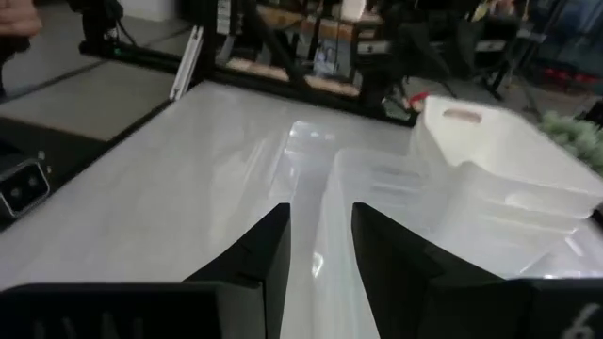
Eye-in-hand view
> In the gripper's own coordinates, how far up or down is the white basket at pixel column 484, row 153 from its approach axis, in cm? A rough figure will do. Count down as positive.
8
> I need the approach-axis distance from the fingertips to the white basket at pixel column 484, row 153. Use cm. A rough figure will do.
35
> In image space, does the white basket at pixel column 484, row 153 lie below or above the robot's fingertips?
above
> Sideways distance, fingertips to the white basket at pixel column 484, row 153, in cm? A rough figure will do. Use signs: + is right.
27
